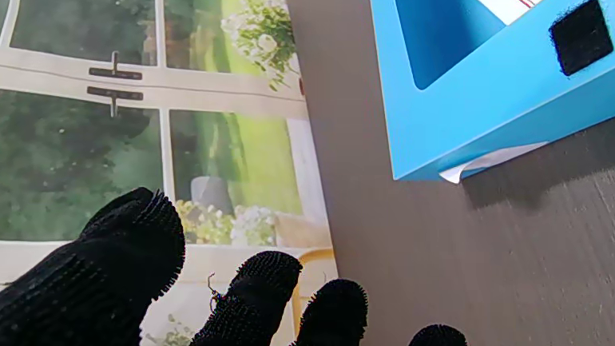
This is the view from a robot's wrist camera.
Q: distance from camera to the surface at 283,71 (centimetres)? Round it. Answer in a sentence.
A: The distance between the lens and the surface at 283,71 is 68 centimetres.
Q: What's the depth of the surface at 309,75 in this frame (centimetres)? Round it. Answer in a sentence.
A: In camera coordinates, the surface at 309,75 has a depth of 64 centimetres.
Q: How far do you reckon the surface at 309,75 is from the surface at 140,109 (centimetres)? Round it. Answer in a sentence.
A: In the real scene, the surface at 309,75 and the surface at 140,109 are separated by 24 centimetres, point to point.
